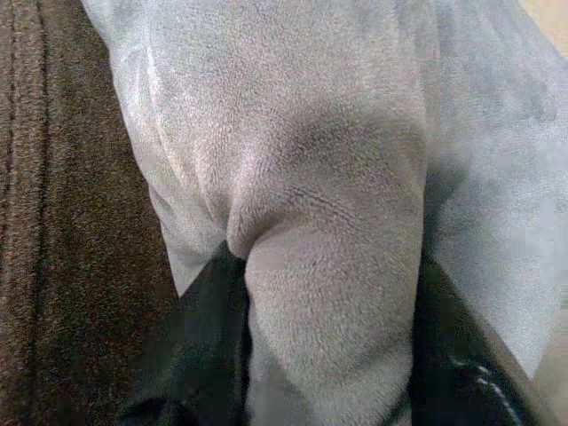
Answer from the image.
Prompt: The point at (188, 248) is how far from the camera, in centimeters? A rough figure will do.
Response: 10

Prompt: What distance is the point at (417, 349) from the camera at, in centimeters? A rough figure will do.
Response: 6

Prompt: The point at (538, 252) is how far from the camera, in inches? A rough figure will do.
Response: 4

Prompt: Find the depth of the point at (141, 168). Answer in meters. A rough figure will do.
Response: 0.10

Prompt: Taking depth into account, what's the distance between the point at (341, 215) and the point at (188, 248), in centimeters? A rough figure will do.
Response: 6

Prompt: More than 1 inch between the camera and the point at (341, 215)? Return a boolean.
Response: true

